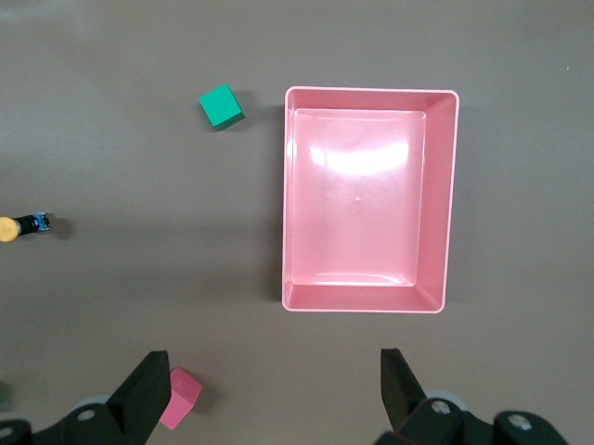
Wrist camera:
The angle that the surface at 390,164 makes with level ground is 0°.
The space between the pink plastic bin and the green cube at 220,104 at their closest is 6 cm.
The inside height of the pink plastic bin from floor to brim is 9 cm.
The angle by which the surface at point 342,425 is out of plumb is 90°.
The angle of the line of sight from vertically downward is 7°.
